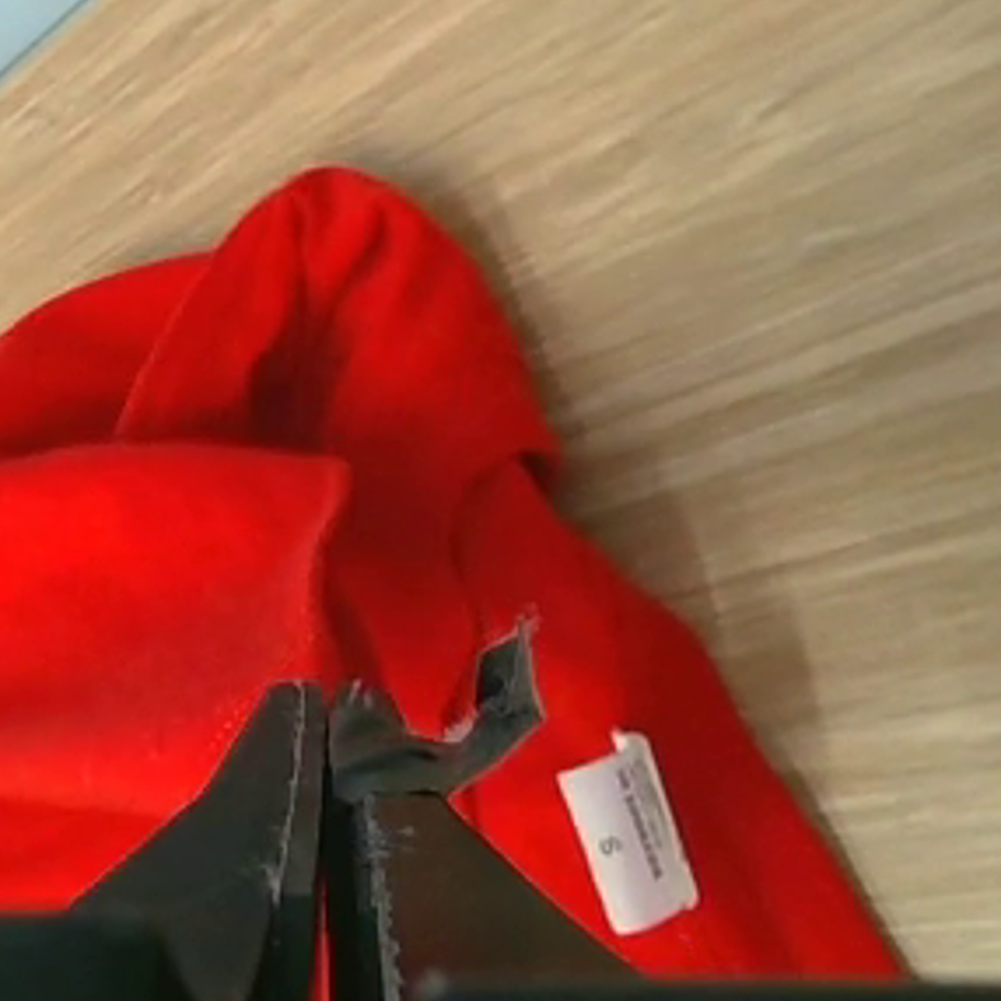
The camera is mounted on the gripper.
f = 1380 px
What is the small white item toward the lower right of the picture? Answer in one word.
Label
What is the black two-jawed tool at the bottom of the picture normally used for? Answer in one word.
Gripping
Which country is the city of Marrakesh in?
Morocco
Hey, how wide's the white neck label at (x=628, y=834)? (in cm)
1.5
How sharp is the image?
The image is rather soft and blurry, with little fine detail.
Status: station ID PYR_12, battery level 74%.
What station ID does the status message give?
PYR_12
